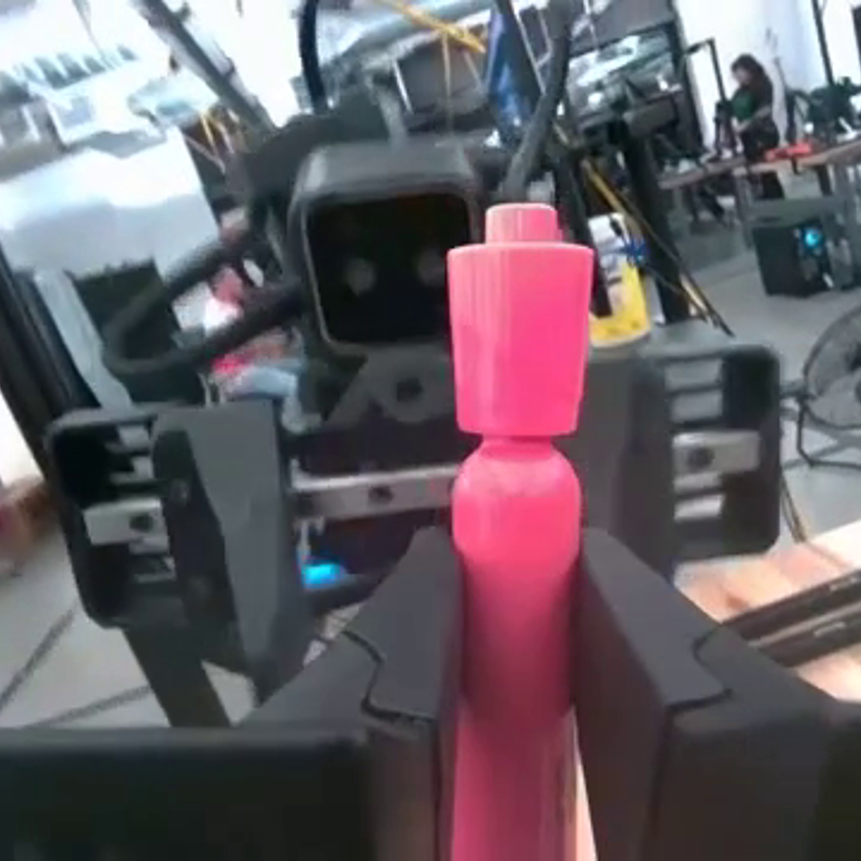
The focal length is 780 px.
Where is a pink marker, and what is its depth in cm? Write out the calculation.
Pixel: (522, 273)
Opposite edges: (455, 532), (579, 532)
Span in the image = 579 - 455 = 124 px
Physical span ≈ 1.5 cm
Depth = focal length × physical span / span in the image = 780 × 1.5 / 124 = 9.4 cm
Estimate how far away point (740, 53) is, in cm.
544.2
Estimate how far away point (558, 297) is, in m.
0.091
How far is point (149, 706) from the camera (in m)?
2.831
